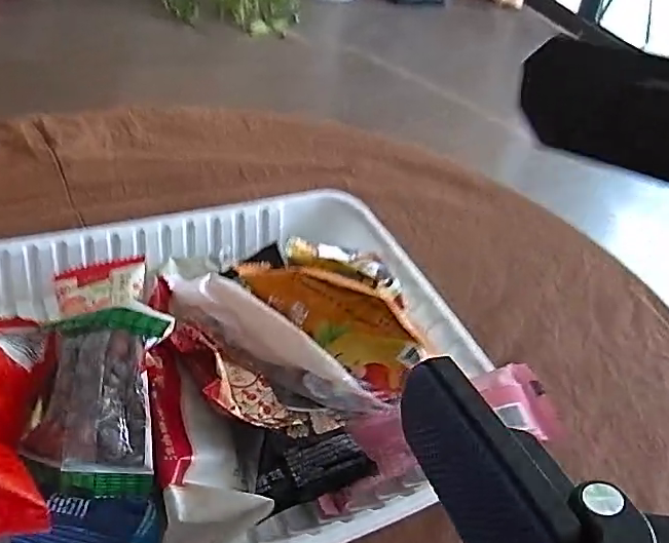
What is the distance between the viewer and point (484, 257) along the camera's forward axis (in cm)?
45.1

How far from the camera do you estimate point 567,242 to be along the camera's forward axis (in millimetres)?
497

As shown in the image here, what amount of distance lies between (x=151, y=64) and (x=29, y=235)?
1.354 meters

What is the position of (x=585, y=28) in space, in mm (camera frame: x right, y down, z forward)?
(1257, -1055, 2681)

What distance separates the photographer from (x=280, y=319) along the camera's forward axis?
28.7cm

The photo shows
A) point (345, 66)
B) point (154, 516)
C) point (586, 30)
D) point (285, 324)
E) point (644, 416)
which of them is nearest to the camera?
point (154, 516)

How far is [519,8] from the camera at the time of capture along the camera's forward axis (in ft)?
9.144

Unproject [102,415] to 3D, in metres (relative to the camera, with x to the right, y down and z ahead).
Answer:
(-0.091, 0.061, 0.241)

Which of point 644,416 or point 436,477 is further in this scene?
point 644,416

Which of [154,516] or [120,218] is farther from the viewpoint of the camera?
[120,218]

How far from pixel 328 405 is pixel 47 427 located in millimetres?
122

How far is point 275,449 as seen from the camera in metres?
0.270

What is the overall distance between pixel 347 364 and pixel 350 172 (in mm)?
234

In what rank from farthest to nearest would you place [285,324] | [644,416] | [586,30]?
[586,30], [644,416], [285,324]

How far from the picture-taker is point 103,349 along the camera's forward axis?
25.7cm

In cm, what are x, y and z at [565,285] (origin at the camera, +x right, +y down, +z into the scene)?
(17.6, 1.5, 45.6)

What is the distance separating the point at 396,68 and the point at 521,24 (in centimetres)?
107.1

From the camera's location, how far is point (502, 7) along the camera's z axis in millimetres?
2730

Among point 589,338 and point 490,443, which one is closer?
point 490,443

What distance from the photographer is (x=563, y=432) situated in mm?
352

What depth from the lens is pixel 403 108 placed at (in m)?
1.721

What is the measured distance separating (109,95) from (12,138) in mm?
1089

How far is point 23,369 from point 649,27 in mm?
3009
